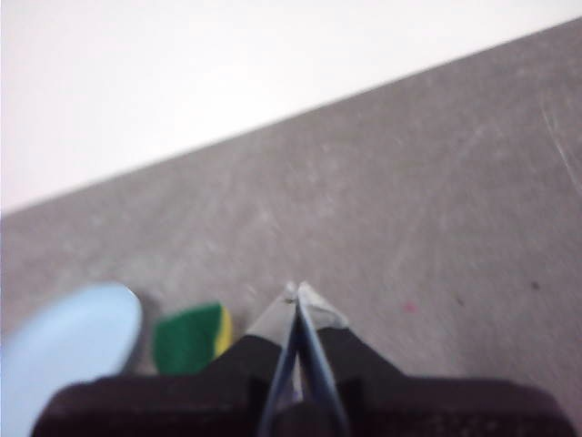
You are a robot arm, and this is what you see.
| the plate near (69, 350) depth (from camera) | 0.431m |
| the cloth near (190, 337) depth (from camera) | 0.335m |
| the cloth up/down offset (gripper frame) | 0.140m down |
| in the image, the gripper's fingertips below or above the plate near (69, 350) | above |
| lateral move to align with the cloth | 0.087m to the left |
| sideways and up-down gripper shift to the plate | 0.238m to the left, 0.213m down |
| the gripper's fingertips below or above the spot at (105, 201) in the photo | below |
